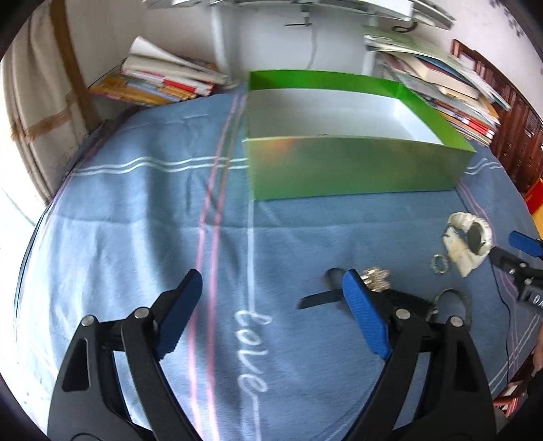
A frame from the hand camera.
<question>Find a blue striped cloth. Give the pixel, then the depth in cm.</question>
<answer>[135, 210], 20 centimeters</answer>
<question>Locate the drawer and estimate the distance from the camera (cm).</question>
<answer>not in the image</answer>
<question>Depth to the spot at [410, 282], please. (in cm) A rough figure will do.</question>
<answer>approx. 15 centimeters</answer>
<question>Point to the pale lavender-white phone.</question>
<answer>not in view</answer>
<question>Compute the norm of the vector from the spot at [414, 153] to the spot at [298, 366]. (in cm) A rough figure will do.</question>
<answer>approx. 21 centimeters</answer>
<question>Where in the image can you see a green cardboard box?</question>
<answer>[353, 169]</answer>
